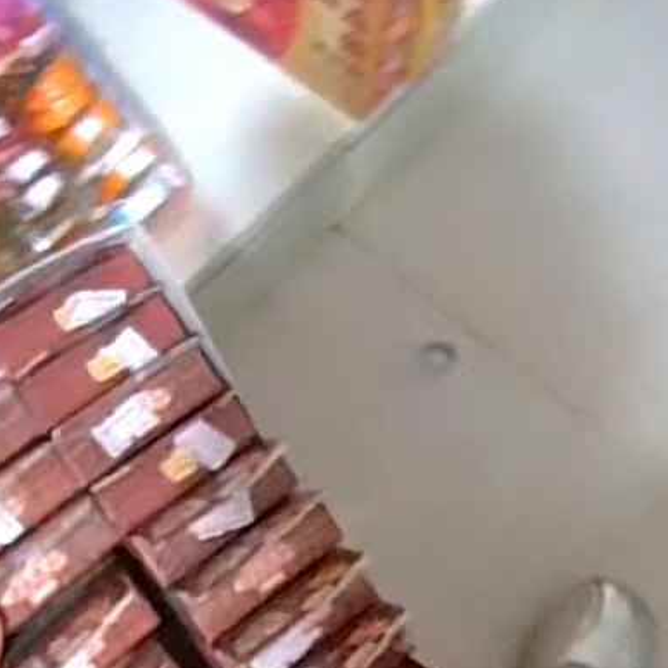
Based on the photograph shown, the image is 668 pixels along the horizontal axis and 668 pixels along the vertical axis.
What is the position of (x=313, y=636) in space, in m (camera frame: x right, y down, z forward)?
(-0.008, 0.108, 0.383)

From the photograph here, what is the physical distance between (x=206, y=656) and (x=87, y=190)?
1.090 ft

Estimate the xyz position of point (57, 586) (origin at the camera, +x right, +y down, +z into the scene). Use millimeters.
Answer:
(-95, 87, 365)

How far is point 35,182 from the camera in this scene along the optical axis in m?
0.60

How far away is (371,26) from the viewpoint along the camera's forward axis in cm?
68.1

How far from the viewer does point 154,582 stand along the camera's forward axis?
0.38 meters

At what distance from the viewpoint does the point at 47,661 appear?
343 mm

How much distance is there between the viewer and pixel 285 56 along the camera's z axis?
2.429 feet

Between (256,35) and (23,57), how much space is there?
187 millimetres

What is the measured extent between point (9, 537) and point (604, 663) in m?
0.49

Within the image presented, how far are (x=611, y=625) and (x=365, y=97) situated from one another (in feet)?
1.30

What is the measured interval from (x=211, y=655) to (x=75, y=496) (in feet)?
0.24

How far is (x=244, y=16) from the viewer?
2.450 ft

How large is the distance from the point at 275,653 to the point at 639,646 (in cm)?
44.2

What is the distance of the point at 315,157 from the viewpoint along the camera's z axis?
0.75 meters

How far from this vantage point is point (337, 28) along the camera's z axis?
0.70 m

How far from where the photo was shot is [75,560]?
1.208 feet

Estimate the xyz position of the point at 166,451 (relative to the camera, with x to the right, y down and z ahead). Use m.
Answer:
(-0.060, 0.042, 0.381)
